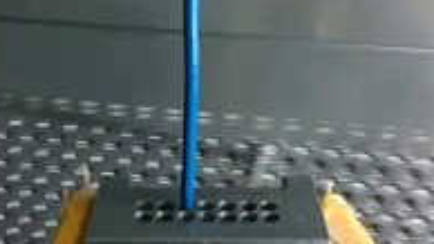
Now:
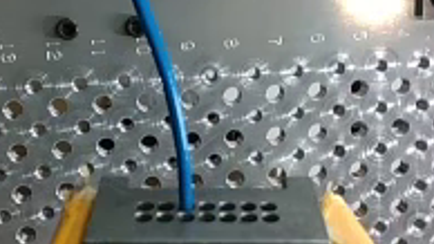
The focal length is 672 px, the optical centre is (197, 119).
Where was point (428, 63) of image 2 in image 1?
out of view
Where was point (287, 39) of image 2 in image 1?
out of view
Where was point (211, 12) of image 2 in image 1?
out of view
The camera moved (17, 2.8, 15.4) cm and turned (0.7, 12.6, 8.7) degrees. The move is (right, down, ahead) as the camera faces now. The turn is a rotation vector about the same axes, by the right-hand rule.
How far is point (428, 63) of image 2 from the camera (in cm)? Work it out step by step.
In image 1: out of view, so can't triangulate
Depth ≈ 31.7 cm
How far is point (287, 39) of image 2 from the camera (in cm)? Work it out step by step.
In image 1: out of view, so can't triangulate
Depth ≈ 30.9 cm
